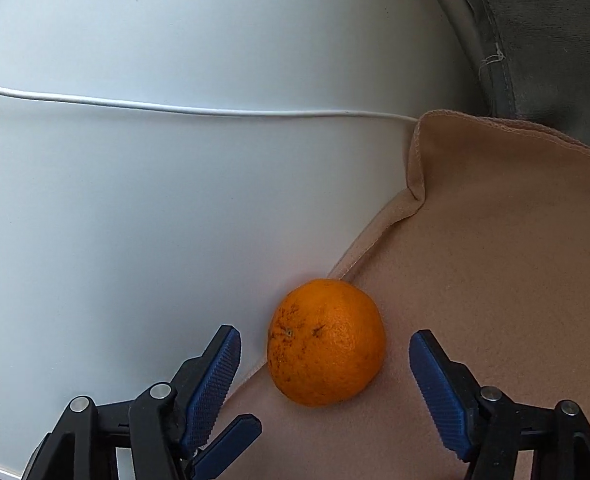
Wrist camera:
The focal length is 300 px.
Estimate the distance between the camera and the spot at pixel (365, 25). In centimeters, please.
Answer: 12.2 cm.
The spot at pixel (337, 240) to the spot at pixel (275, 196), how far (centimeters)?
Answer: 5.5 cm.
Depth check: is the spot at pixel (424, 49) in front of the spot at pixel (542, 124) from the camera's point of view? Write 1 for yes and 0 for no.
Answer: 0
